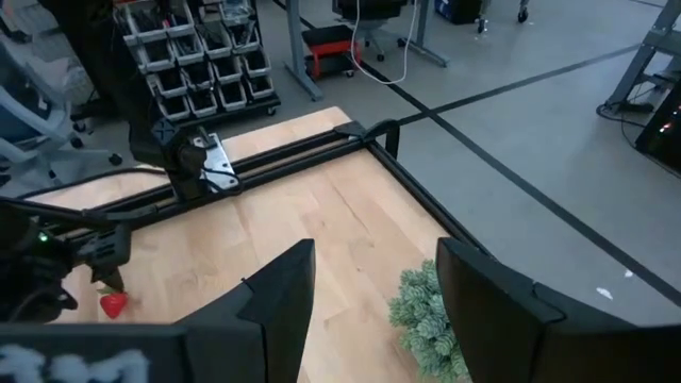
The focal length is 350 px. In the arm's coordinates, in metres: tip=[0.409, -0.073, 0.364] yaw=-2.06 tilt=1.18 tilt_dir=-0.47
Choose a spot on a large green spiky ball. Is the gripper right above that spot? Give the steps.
Large green spiky ball: pixel (417, 307)
Going straight down, the gripper lands: below the image
Offset right in the image ≈ 0.057 m
Offset up in the image ≈ 0.121 m
Image right, in the arm's axes = (cos(yaw), sin(yaw)) = (cos(-2.06), sin(-2.06)) = (-0.470, -0.883)
Image up, in the arm's axes = (-sin(yaw), cos(yaw)) = (0.883, -0.470)
Move = offset right × image right + offset up × image up = 0.057 × (-0.470, -0.883) + 0.121 × (0.883, -0.470) = (0.080, -0.107) m
Target = tip + move = (0.409, -0.073) + (0.080, -0.107) = (0.489, -0.180) m
Length of the move = √(0.080² + (-0.107)²) = 0.134 m
Lined up (within 0.02 m)? 0.134 ≥ 0.02, so no
